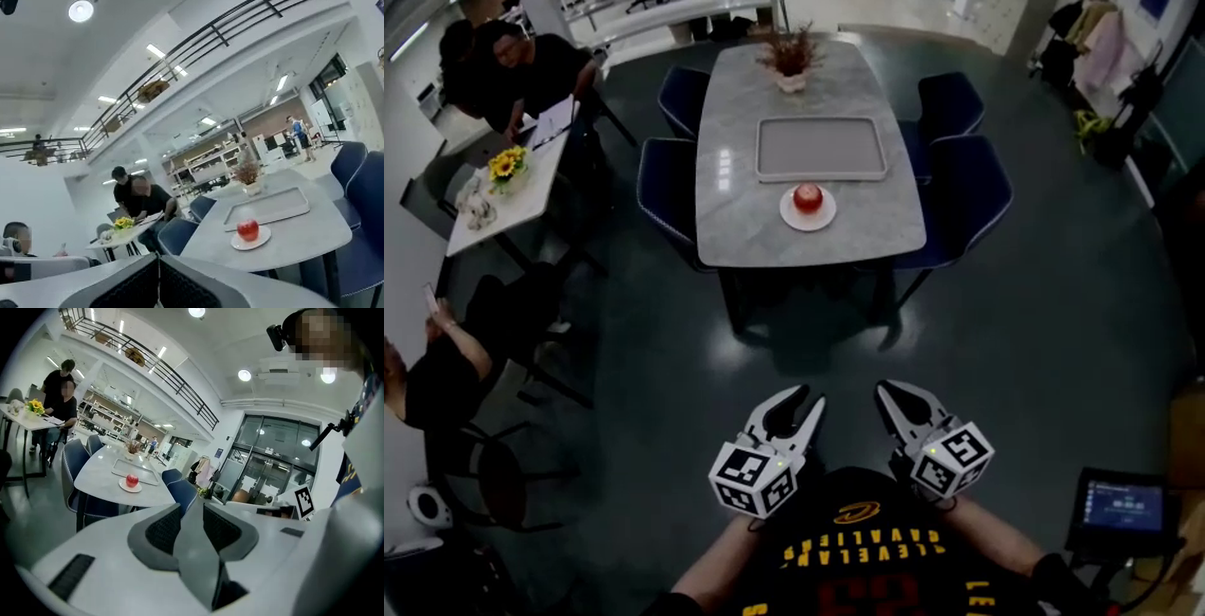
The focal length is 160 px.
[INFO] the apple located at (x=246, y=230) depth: 1.8 feet
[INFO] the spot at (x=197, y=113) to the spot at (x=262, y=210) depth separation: 13.1 feet
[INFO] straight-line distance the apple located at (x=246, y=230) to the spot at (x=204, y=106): 13.2 feet
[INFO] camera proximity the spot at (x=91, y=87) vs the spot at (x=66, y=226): The spot at (x=66, y=226)
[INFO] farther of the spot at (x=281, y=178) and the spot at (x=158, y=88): The spot at (x=158, y=88)
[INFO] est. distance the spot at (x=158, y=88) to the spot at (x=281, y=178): 11.3 feet
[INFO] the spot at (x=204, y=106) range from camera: 14.0 feet
